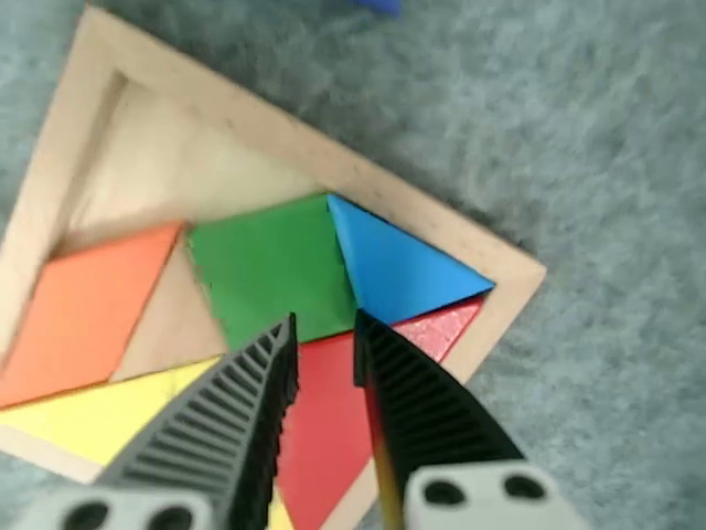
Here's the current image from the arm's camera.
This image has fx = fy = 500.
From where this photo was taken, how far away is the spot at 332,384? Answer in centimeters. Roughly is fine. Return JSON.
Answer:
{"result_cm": 13}
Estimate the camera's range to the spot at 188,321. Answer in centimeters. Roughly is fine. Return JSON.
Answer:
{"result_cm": 13}
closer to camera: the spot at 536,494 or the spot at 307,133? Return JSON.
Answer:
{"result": "spot at 536,494"}
